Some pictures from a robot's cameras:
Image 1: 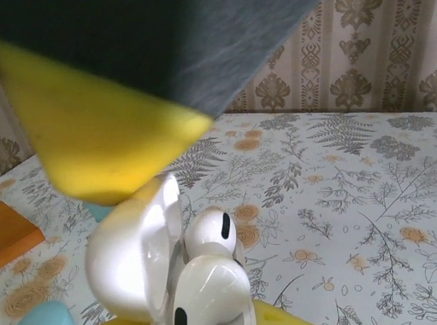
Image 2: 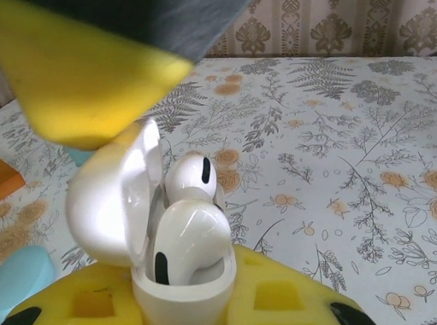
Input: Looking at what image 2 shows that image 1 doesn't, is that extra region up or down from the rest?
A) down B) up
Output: A
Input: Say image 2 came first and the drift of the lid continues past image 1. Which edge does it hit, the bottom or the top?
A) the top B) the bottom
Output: B
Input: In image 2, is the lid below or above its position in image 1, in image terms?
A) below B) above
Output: B
